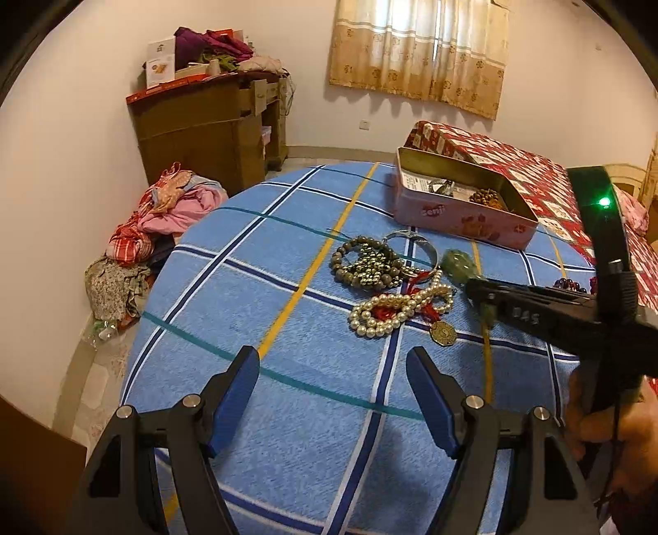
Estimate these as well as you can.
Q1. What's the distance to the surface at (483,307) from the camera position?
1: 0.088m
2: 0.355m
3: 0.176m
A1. 3

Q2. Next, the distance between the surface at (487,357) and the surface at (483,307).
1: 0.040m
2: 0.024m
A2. 1

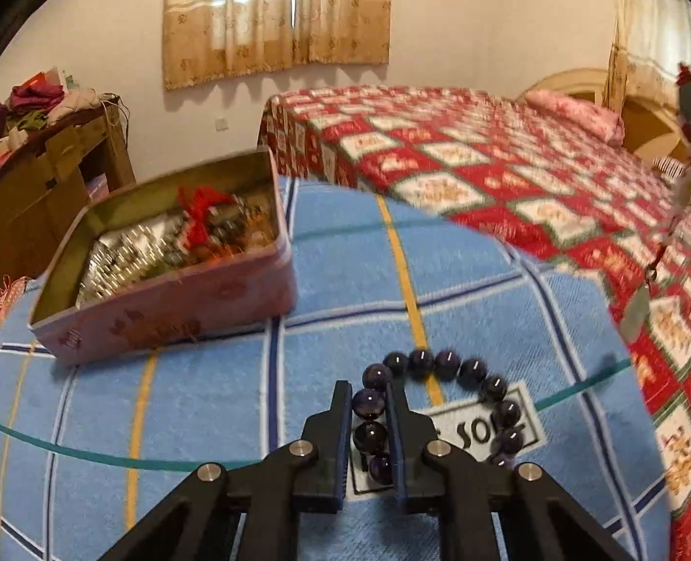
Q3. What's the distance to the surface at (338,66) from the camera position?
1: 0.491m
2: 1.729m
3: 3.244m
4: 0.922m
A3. 2

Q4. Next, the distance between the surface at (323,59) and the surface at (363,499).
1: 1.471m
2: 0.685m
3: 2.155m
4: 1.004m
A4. 3

